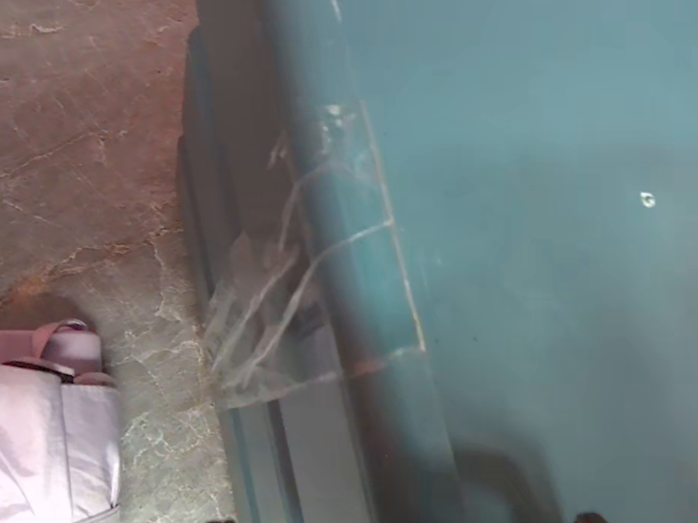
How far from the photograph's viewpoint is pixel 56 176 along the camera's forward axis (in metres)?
0.295

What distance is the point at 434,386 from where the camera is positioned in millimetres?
90

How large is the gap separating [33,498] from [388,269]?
0.615 ft

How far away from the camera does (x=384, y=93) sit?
10.9cm

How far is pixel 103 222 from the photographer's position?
0.297 meters

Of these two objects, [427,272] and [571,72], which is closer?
[427,272]

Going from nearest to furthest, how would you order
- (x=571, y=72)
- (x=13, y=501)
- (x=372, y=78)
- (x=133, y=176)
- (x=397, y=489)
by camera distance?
(x=397, y=489)
(x=372, y=78)
(x=571, y=72)
(x=13, y=501)
(x=133, y=176)

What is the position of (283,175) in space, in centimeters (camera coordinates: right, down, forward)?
(-1.3, -1.6, 10.6)

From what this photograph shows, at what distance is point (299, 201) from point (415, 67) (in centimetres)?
4.1

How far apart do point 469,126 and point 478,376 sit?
0.173 feet

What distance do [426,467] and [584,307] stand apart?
55 millimetres

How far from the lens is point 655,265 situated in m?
0.126

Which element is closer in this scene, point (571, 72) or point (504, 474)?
point (504, 474)

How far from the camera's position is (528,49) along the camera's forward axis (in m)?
0.127

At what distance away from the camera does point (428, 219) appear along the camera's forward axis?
10.4cm

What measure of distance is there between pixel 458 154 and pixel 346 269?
39 mm

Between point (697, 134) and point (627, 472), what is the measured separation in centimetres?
10.1

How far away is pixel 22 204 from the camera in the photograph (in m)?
0.286

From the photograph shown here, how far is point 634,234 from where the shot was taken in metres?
0.126

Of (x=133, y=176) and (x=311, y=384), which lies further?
(x=133, y=176)

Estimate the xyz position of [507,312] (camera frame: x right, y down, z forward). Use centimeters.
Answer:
(3.4, 1.0, 10.5)

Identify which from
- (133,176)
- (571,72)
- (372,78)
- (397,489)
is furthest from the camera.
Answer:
(133,176)

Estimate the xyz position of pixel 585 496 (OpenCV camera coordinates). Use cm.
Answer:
(4.9, 4.5, 10.0)
